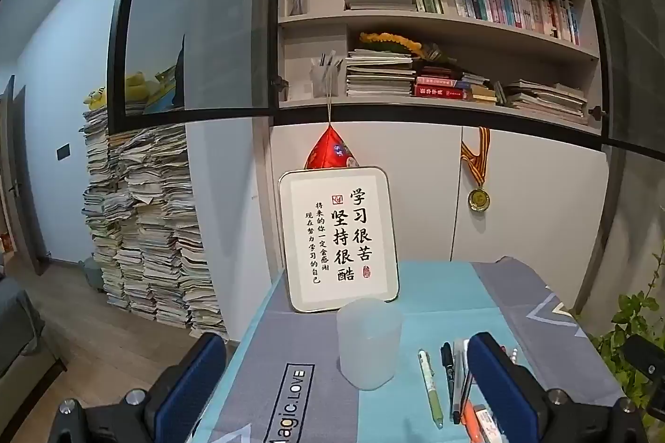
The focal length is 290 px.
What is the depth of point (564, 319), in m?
0.411
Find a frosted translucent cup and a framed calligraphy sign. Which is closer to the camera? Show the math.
Frosted translucent cup: at (370, 343), depth ≈ 29.7 cm
Framed calligraphy sign: at (340, 237), depth ≈ 48.2 cm
Comparison: 29.7 < 48.2
Closer: frosted translucent cup
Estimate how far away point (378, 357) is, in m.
0.309
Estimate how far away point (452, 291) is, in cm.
52.2
